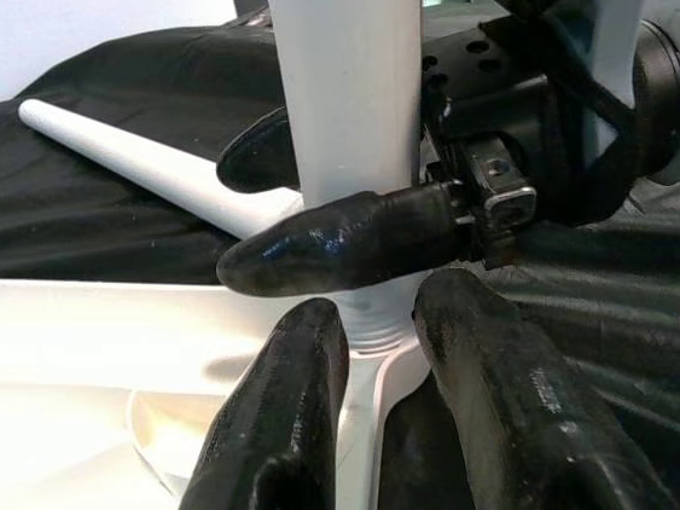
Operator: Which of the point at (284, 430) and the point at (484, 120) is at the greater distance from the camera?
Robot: The farther one is the point at (484, 120).
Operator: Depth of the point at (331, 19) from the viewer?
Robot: 117 mm, roughly.
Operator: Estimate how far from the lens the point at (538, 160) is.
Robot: 133 mm from the camera.
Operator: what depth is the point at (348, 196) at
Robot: Roughly 136 mm from the viewpoint.
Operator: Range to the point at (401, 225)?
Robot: Approximately 129 mm.
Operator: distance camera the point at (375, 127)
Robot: 134 mm or so.
